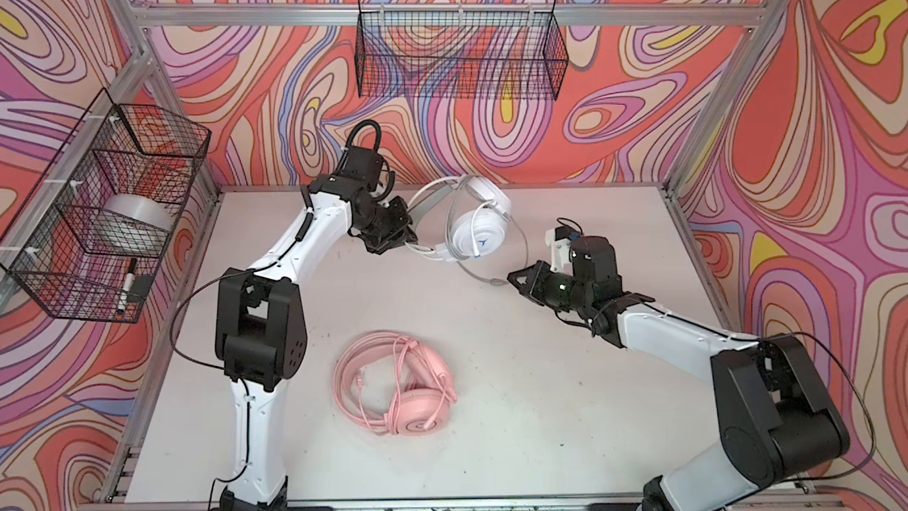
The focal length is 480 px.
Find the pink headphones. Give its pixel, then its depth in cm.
(425, 400), 79.4 cm
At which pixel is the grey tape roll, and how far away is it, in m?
(149, 212), 0.751 m
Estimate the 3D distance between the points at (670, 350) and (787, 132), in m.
0.585
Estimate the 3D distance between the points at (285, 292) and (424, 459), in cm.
45.1
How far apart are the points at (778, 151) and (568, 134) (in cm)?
42.3
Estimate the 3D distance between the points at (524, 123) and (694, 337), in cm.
71.6
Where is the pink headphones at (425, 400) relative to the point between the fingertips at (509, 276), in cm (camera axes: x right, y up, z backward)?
-16.3, -19.1, 13.2
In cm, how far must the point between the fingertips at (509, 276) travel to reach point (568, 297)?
14.6
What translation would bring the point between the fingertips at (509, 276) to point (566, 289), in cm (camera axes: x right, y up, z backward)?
6.9, -0.9, 13.2
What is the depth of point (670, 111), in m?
1.137
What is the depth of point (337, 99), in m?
1.102
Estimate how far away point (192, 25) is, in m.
0.954
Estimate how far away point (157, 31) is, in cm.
95.4
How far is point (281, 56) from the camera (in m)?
1.015
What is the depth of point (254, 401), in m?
0.583
